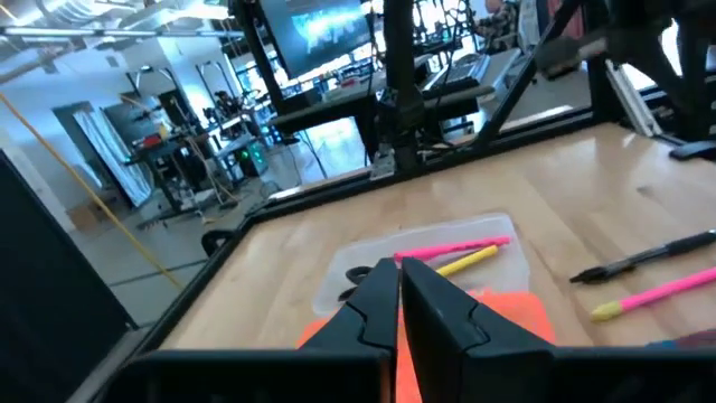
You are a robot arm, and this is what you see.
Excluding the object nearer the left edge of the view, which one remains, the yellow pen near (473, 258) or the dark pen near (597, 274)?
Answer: the dark pen
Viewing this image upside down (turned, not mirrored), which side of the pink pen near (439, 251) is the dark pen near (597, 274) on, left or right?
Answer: left
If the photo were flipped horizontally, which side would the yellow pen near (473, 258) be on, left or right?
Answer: left
